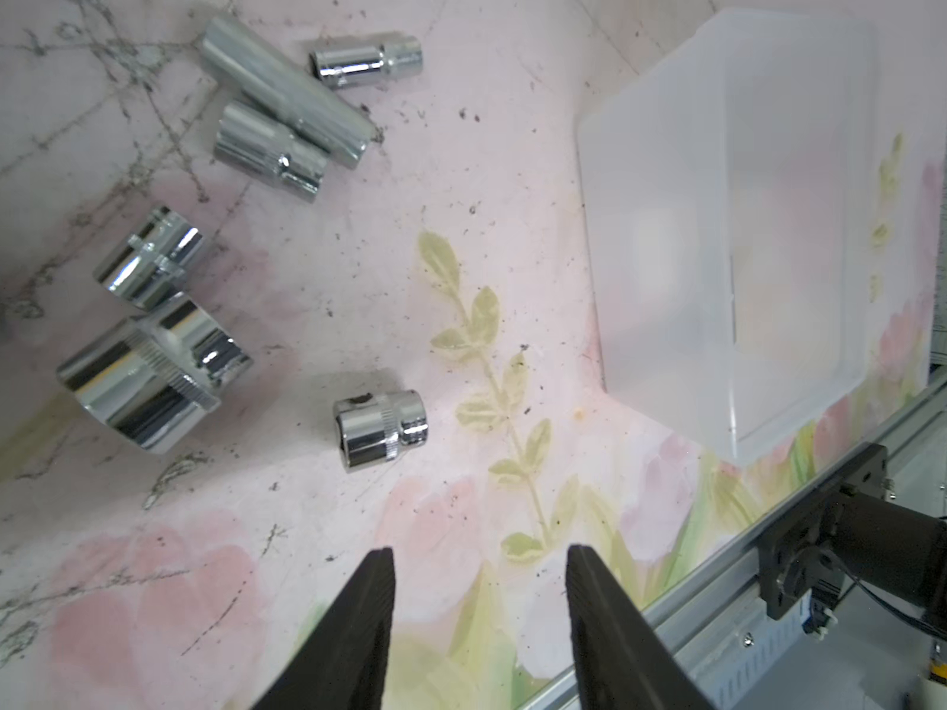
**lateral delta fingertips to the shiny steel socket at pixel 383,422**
3.3 centimeters to the left.

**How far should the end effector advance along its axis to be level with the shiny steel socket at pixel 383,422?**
4.7 centimeters.

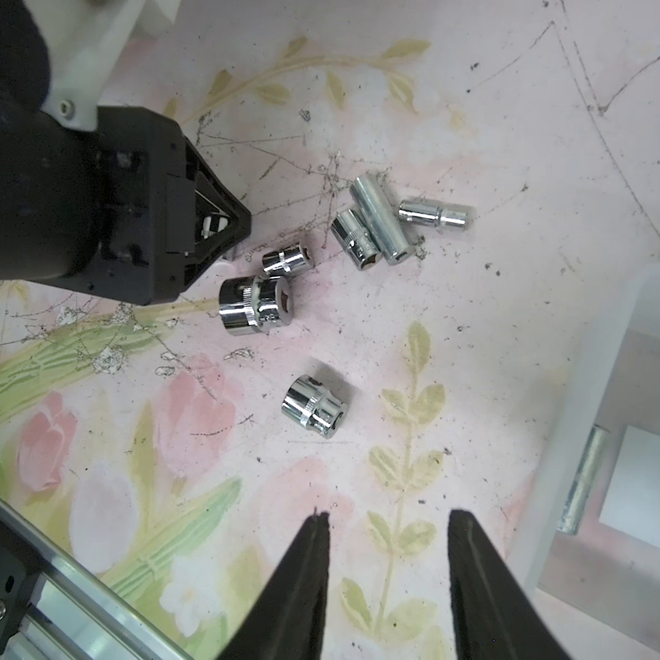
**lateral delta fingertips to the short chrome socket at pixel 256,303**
7.1 centimeters to the left.

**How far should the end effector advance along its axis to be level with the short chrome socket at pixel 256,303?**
12.1 centimeters.

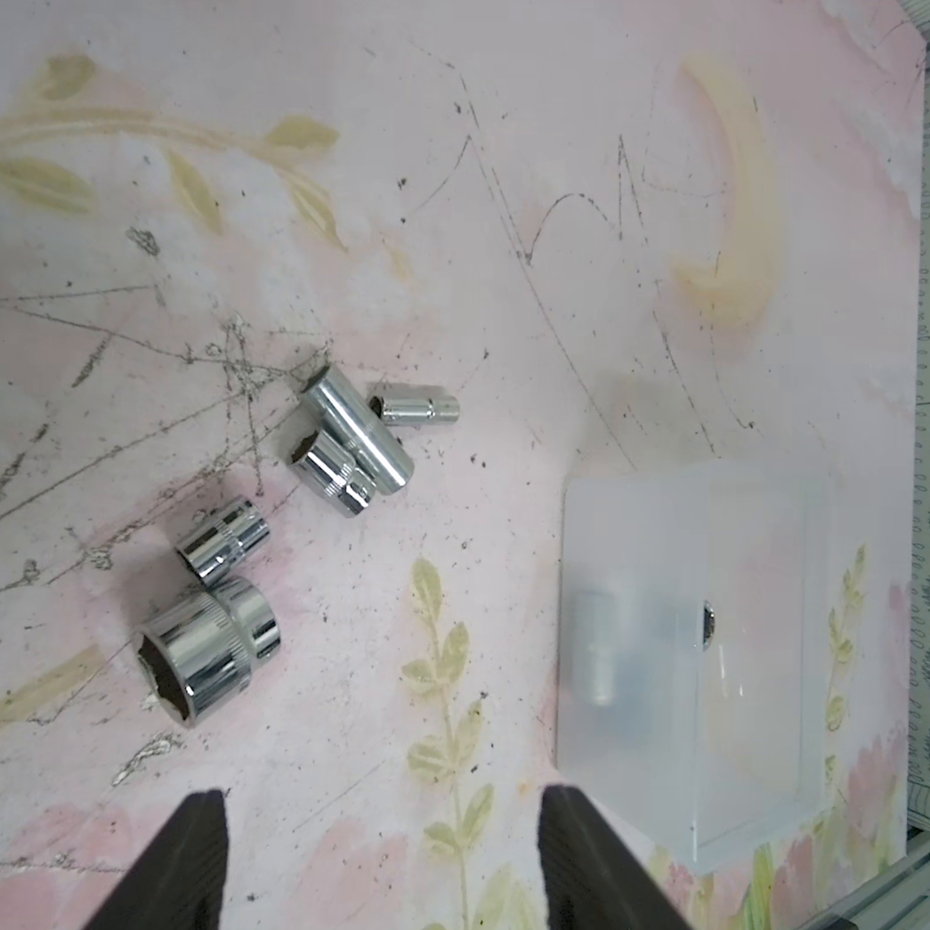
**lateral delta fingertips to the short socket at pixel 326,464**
1.9 centimeters to the left.

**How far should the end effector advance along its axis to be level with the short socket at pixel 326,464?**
11.9 centimeters.

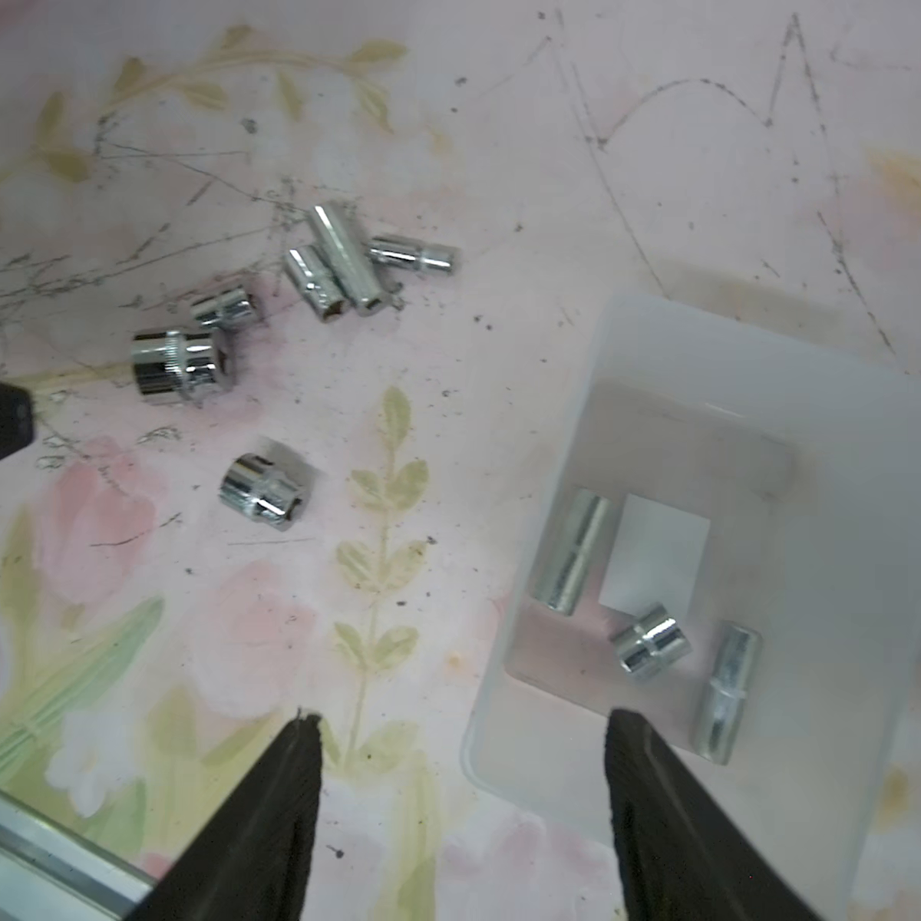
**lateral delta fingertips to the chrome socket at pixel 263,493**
8.3 centimeters to the left.

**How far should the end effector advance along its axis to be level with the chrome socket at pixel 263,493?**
12.2 centimeters.

